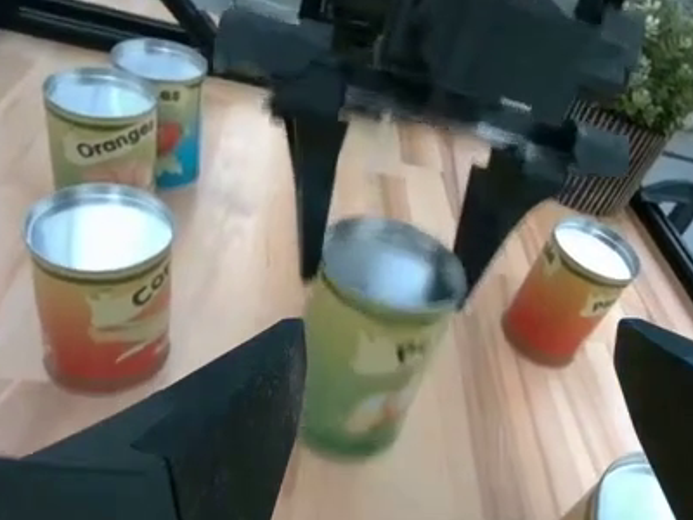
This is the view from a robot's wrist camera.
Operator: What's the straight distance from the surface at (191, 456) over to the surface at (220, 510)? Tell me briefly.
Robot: ~1.2 centimetres
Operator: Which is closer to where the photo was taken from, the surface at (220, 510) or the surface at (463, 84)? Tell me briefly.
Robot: The surface at (220, 510) is closest.
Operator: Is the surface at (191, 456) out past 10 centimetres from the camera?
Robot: no
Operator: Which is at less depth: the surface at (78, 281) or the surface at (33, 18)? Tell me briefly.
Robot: The surface at (78, 281), I think.
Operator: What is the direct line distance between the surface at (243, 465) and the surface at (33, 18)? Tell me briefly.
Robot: Around 68.0 centimetres.
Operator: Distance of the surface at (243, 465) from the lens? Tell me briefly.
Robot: Somewhere near 7.8 centimetres.
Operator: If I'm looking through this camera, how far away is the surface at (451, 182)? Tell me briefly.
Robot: Somewhere near 59.3 centimetres.
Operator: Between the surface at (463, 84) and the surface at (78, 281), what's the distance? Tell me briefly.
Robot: I get 20.1 centimetres.
